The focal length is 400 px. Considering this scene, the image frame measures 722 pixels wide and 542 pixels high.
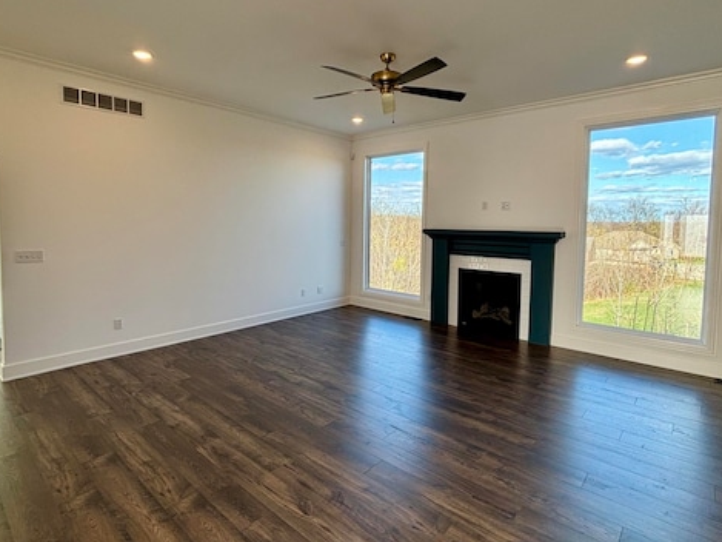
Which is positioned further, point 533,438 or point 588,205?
point 588,205

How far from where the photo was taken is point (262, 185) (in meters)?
5.52

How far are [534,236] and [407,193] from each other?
2.17 m

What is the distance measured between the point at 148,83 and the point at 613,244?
5.54 meters

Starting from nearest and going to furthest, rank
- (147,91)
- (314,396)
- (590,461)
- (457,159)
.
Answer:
(590,461)
(314,396)
(147,91)
(457,159)

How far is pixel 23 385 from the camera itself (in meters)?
3.50

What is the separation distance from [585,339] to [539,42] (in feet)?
10.9

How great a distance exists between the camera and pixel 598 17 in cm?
278

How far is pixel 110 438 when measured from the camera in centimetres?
272

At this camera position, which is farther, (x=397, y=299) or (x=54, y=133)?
(x=397, y=299)

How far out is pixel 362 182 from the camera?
6.77 m

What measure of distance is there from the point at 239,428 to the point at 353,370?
139 centimetres

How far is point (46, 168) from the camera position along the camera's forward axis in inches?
144

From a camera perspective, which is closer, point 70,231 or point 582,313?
point 70,231

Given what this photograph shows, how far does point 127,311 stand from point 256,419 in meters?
2.36

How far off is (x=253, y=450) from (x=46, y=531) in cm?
107

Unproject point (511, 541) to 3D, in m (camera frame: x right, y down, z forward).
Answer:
(0.70, 1.25, 1.96)

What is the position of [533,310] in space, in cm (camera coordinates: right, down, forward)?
(214, 47, 506)

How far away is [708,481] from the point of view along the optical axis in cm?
246

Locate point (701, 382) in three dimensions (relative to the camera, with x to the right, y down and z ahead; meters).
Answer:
(3.21, 1.04, 3.94)

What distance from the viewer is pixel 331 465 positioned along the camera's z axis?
250 centimetres

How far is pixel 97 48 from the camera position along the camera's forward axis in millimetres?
3277

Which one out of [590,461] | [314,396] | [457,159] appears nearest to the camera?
[590,461]
